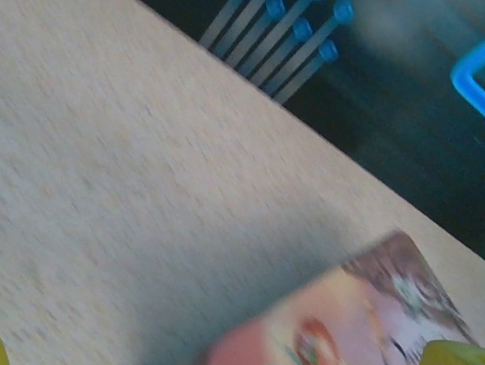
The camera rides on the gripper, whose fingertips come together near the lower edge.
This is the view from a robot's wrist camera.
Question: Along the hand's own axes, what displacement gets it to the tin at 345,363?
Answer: right 7.7 cm, down 11.5 cm, forward 10.5 cm

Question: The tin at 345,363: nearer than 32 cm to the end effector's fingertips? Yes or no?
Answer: yes

